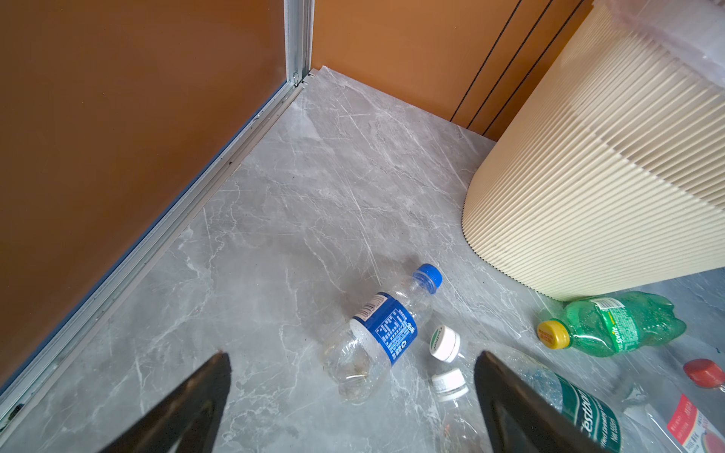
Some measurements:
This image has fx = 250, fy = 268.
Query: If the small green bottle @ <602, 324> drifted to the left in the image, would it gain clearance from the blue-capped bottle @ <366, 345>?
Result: No
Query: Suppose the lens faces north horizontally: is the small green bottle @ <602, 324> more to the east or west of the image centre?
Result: East
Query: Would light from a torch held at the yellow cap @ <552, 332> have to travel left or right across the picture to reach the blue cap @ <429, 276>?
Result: Left
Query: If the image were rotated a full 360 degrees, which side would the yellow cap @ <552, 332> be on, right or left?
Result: Right
